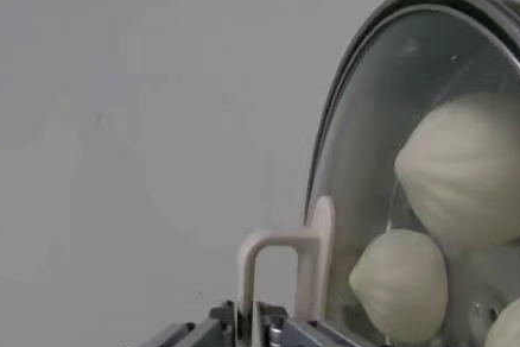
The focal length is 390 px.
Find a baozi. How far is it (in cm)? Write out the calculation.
Position in the image: (474, 159)
Opposite edges: (447, 102), (512, 238)
Span in the image = sqrt((512 - 447)**2 + (238 - 102)**2) = 151 px
Physical span ~ 7.3 cm
Depth = focal length * physical span / span in the image = 390 * 7.3 / 151 = 18.9 cm
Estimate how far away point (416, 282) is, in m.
0.248
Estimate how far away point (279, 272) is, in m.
0.534
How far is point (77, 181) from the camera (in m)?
0.522
